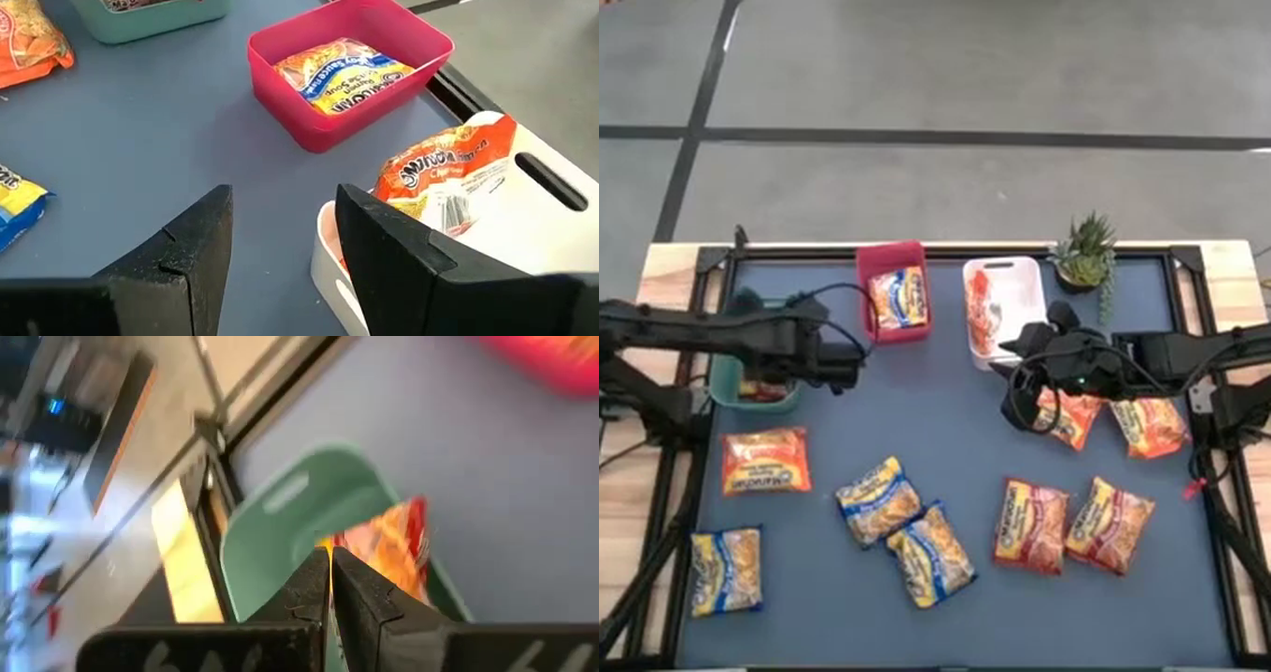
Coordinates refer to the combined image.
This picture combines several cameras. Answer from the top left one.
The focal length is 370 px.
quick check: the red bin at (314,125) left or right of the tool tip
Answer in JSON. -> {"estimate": "right"}
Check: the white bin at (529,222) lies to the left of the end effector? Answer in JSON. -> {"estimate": false}
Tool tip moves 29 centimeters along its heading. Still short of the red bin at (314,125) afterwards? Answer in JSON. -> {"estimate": false}
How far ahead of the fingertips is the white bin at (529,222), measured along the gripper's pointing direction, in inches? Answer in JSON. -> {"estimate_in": 6}
